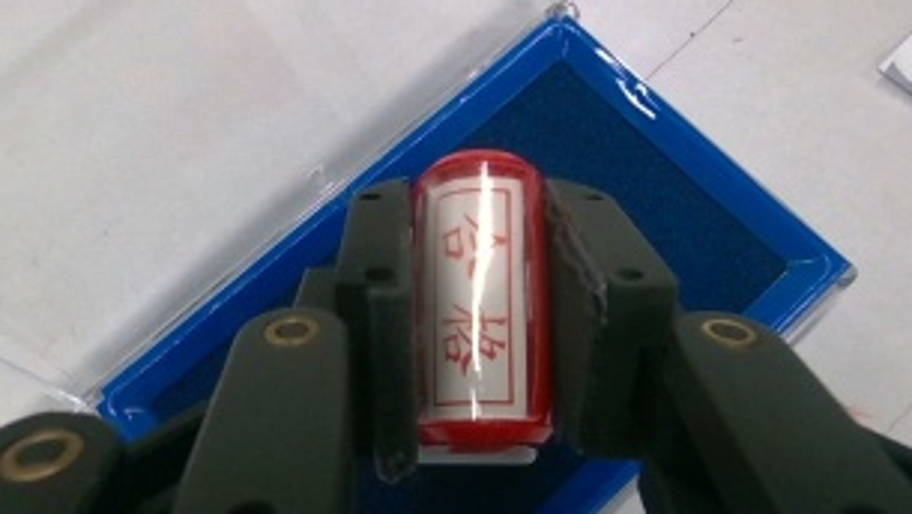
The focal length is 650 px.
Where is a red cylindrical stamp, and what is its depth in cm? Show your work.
Pixel: (479, 189)
Endpoints: (477, 150), (486, 452)
Size in pixels = √((486 − 477)² + (452 − 150)²) = 302 px
Real size ≈ 4.8 cm
Depth = focal length × real size ÷ size in pixels = 650 × 4.8 ÷ 302 = 10.3 cm
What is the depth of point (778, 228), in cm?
13.0
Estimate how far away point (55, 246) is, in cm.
15.7
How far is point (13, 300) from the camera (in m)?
0.154
